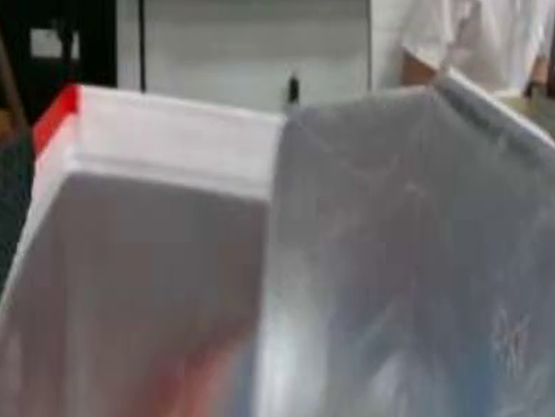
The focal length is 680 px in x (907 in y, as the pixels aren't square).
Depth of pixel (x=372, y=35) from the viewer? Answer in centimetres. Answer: 189
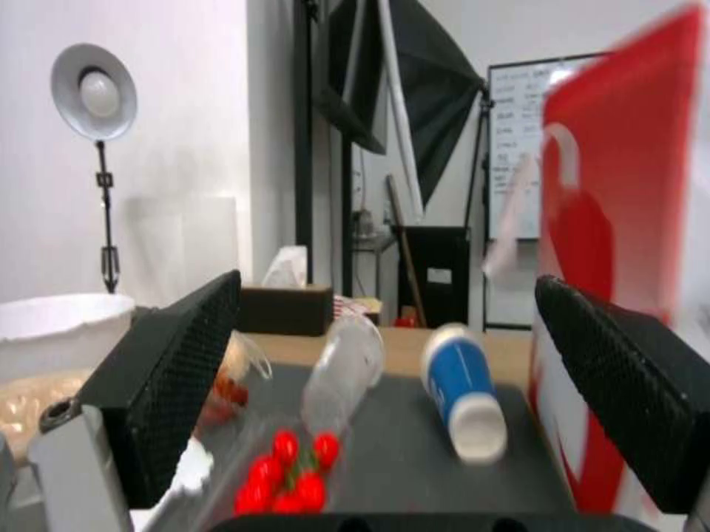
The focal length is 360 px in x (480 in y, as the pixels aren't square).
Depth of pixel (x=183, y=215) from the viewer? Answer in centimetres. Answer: 89
